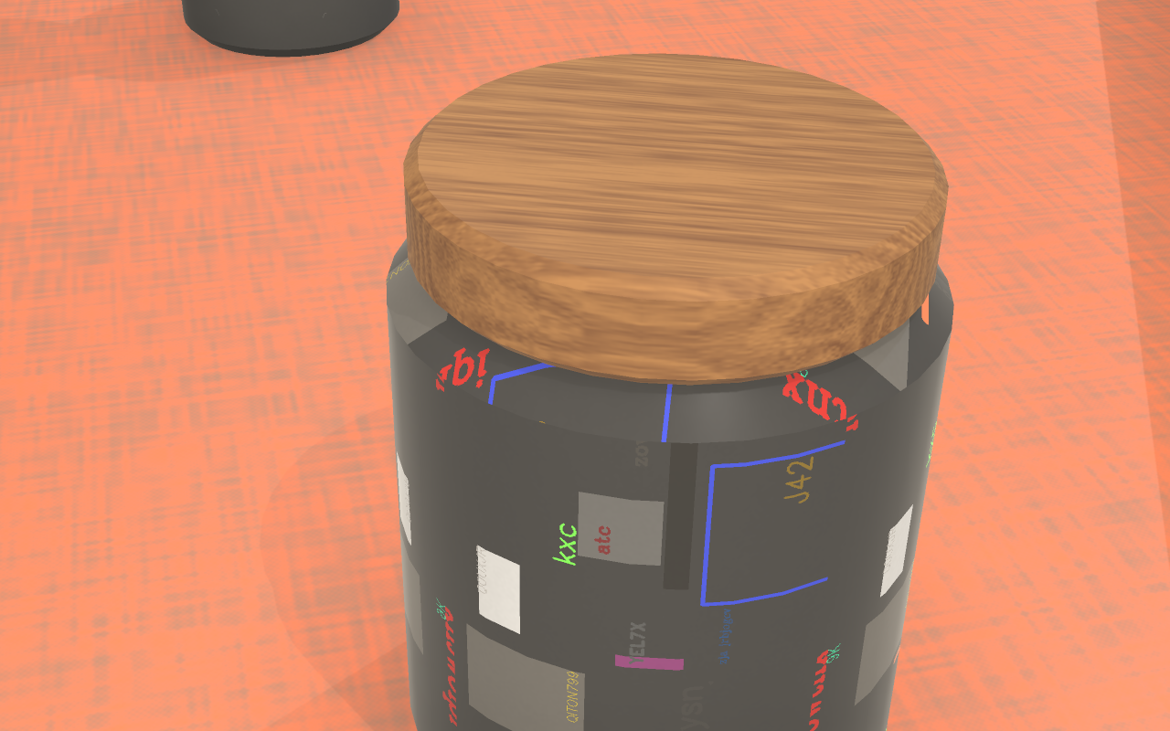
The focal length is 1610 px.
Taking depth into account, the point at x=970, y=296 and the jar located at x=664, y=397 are 21.1 centimeters apart.
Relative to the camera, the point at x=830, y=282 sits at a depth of 19.2 centimeters.
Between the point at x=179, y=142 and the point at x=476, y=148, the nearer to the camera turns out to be the point at x=476, y=148.
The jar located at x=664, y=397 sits 19.6 centimeters from the camera.
